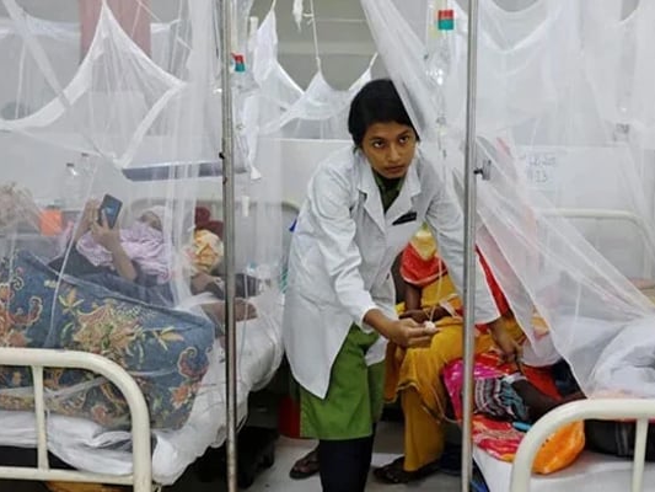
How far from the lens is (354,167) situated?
7.04ft

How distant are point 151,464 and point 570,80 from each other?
4.12 feet

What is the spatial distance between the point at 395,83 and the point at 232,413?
88 cm

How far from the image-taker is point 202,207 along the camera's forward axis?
2395mm

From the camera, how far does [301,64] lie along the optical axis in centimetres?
463

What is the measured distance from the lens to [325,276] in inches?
85.2

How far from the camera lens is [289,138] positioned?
3.51 m

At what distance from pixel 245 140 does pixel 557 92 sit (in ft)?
4.29

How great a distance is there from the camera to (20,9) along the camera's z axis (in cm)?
199

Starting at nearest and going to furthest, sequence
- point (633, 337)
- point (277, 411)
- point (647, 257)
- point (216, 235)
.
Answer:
point (633, 337)
point (647, 257)
point (216, 235)
point (277, 411)

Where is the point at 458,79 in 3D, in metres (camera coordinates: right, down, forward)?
(0.33, -0.41, 1.96)

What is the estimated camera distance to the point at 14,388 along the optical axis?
5.82ft

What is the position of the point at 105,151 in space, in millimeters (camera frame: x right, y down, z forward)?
(-558, -236, 2002)

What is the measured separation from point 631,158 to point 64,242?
1428 mm

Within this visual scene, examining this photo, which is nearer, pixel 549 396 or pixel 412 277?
pixel 549 396

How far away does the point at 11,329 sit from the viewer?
1805mm

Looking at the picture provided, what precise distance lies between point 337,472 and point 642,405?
962 millimetres

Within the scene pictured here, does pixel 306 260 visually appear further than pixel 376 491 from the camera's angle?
No

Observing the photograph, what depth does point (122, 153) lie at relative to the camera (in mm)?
2001

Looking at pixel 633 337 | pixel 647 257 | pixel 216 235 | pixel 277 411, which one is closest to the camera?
pixel 633 337

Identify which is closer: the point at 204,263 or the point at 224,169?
the point at 224,169

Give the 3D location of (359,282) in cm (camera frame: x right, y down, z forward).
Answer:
(8, 9, 201)

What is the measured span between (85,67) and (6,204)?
15.7 inches
